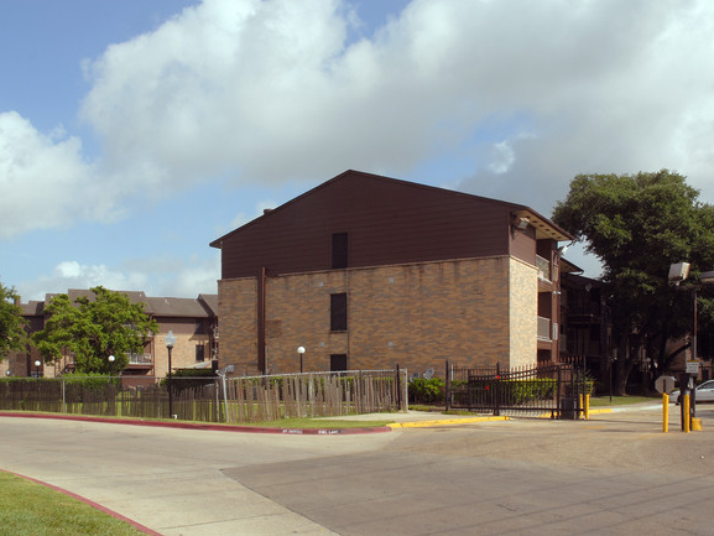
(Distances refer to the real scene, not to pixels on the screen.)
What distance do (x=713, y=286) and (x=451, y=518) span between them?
38.1 metres

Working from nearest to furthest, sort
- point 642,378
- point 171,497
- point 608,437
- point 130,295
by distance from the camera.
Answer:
point 171,497
point 608,437
point 642,378
point 130,295

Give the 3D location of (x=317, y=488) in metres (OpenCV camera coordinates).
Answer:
(-0.58, 3.21, 11.16)

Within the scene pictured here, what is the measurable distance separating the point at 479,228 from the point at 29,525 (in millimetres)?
28931

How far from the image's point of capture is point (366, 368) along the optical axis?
37476 mm

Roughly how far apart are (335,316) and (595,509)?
29.7 meters

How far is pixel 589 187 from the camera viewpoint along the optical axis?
161ft

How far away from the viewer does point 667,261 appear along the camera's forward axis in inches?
1690

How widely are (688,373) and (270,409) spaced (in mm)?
11771

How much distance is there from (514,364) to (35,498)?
27.4 meters

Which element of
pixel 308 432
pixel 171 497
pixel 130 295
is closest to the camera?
pixel 171 497

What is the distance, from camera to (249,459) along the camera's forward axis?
14.5 metres

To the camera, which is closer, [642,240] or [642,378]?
[642,240]

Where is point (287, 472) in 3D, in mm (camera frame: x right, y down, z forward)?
(-1161, 3418, 12809)

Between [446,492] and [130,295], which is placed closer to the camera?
[446,492]

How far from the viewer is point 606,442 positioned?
16.1 m

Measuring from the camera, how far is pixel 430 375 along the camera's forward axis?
114 feet

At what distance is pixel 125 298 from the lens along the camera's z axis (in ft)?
190

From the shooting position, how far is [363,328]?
124ft

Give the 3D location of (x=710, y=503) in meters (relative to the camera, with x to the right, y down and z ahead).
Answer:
(4.54, 3.01, 9.87)

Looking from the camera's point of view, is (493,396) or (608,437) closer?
(608,437)

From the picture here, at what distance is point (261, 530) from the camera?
335 inches

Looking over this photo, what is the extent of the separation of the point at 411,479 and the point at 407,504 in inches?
76.6
